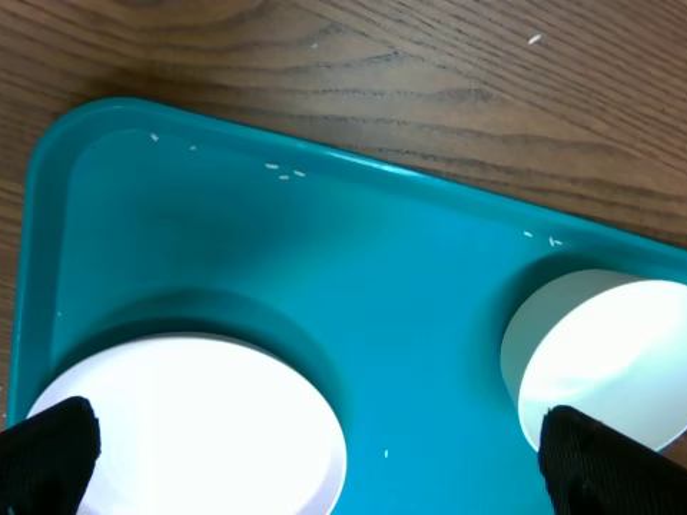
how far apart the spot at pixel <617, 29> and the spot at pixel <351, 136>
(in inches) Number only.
5.6

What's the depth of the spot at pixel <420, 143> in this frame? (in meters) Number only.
0.243

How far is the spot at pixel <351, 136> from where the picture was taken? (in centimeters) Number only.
23.6

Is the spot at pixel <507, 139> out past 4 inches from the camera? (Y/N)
Y

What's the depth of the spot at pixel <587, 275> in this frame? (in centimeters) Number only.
27.2

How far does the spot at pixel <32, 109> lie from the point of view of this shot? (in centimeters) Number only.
21.0

